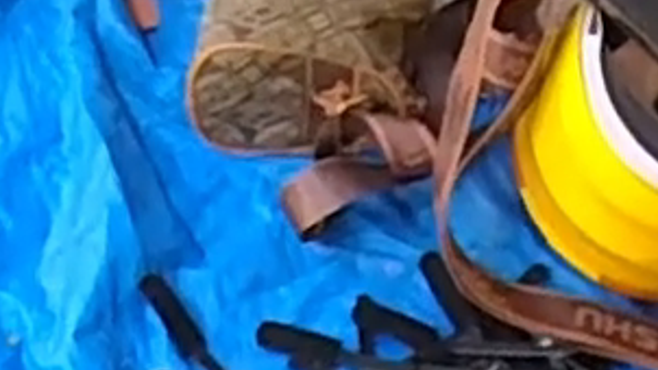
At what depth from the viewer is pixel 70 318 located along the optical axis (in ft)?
2.94

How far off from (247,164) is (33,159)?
147 millimetres

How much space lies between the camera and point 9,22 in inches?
42.67

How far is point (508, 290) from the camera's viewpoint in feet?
2.96

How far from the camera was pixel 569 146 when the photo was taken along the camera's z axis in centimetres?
83.9

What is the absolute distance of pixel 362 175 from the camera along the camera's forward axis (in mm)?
975

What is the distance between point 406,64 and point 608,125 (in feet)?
0.69

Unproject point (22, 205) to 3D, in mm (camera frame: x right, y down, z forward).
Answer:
(-204, 14, 956)

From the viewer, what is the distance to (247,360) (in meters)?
0.91

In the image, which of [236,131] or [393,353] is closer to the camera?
[393,353]

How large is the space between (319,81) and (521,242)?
0.566ft

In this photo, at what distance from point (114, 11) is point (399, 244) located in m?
0.28

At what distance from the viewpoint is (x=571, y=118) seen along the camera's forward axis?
32.90 inches

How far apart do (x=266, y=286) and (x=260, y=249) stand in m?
0.03

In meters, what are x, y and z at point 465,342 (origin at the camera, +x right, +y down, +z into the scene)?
(0.087, 0.101, 0.913)

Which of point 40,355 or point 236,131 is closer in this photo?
point 40,355

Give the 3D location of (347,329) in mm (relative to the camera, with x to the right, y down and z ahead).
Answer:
(12, 93, 917)

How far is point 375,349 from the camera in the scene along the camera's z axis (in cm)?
90.3

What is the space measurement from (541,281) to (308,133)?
184mm

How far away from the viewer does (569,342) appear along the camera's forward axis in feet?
2.96
